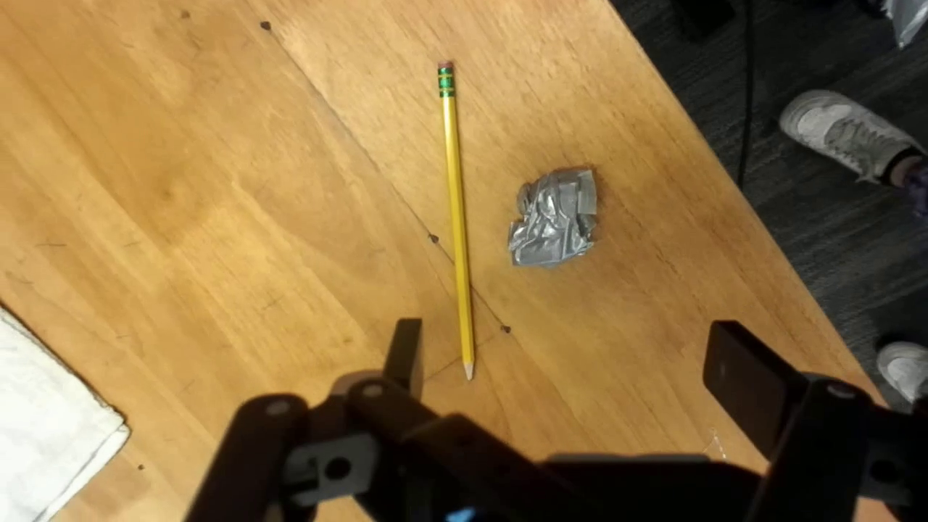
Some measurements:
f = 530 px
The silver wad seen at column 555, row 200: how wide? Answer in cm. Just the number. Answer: 3.7
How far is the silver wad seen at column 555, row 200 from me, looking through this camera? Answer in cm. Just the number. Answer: 26.6
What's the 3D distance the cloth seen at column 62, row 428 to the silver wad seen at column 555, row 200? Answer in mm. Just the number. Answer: 413
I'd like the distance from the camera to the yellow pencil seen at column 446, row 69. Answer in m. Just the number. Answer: 0.270
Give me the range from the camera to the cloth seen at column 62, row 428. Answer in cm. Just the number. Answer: 40.8
